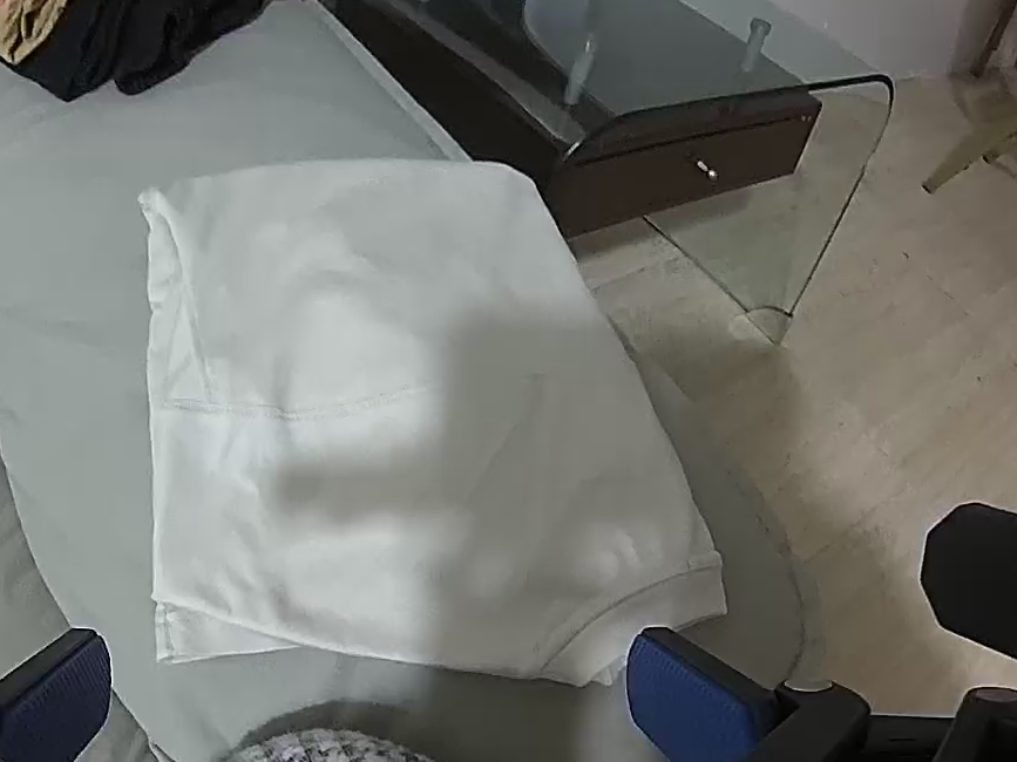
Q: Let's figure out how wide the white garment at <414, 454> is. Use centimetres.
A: From the image, the width of the white garment at <414, 454> is estimated at 22.1 cm.
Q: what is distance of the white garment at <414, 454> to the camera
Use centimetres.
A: The estimated depth of the white garment at <414, 454> from the camera is 35.0 cm.
